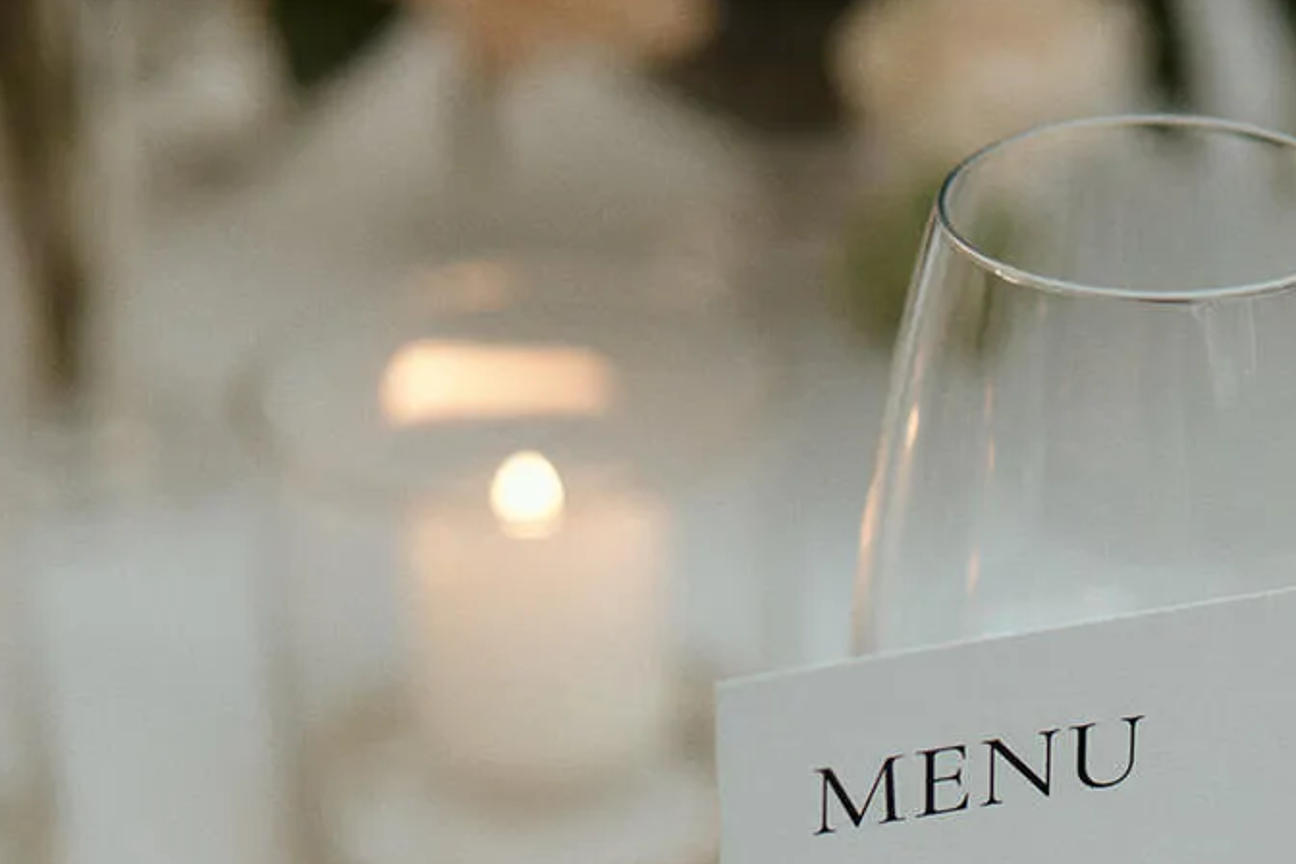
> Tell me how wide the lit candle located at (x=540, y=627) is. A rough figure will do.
Maybe 5 cm.
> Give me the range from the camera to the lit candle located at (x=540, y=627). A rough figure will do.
95 cm, roughly.
